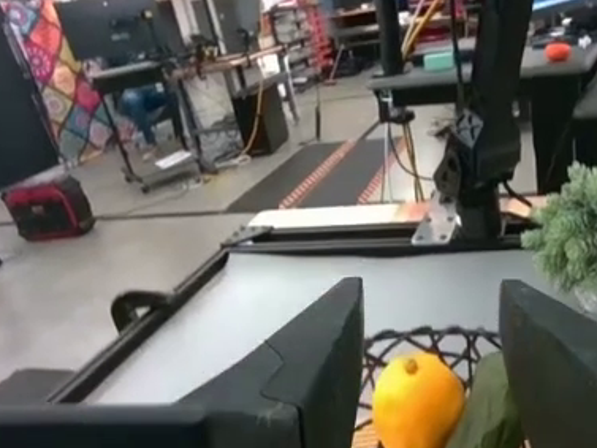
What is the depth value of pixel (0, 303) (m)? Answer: Approx. 3.023 m
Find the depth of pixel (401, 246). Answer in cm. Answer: Approx. 64.9 cm
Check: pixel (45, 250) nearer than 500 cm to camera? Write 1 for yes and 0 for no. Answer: 1
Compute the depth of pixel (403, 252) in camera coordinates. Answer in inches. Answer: Approx. 25.5 in
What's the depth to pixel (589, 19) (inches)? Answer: Approx. 44.3 in
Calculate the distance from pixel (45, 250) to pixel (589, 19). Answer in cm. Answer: Approx. 343.2 cm
